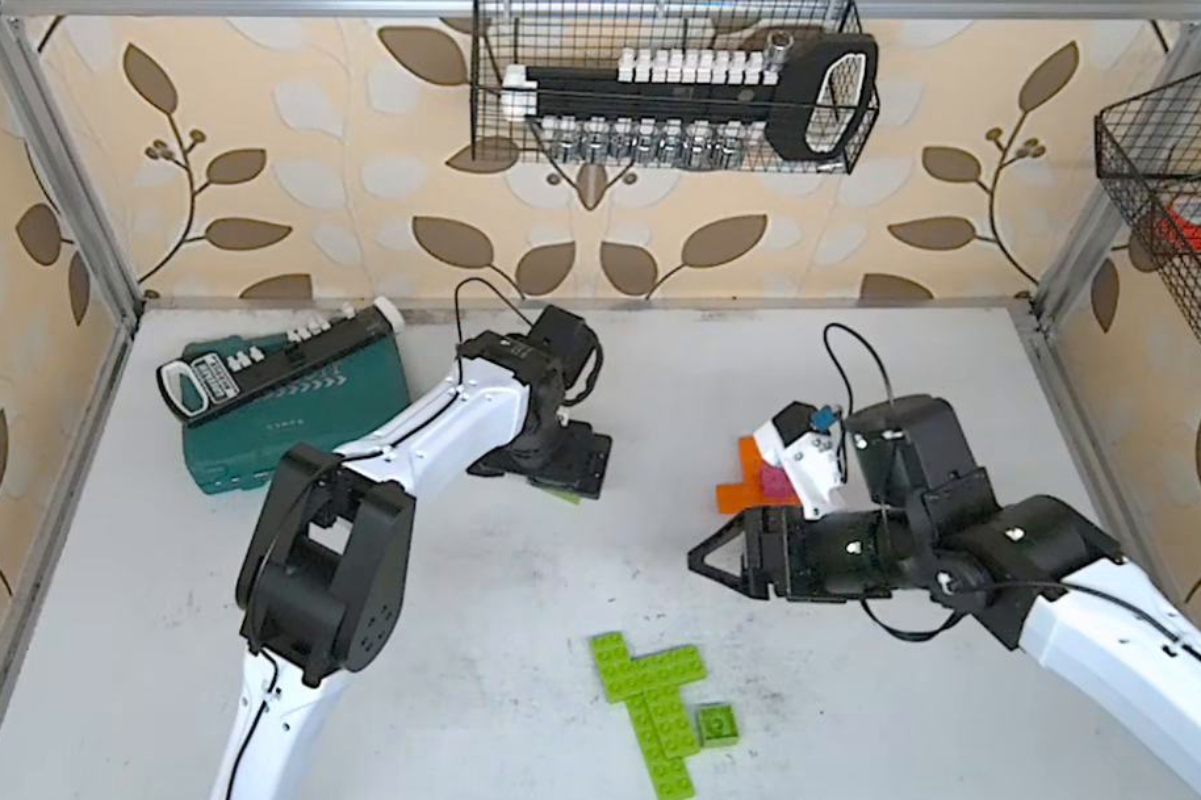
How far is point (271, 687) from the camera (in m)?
0.62
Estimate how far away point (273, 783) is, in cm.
63.0
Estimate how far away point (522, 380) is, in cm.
74.2
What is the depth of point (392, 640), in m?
0.65
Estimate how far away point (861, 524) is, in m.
0.66
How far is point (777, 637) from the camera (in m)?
0.95
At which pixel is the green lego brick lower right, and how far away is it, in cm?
(672, 780), 85.5 cm
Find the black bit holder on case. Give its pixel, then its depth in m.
(192, 385), 1.068 m
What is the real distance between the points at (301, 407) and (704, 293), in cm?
53.5
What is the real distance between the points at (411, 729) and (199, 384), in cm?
44.4
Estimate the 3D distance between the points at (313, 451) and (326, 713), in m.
0.18
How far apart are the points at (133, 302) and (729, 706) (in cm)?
88.2
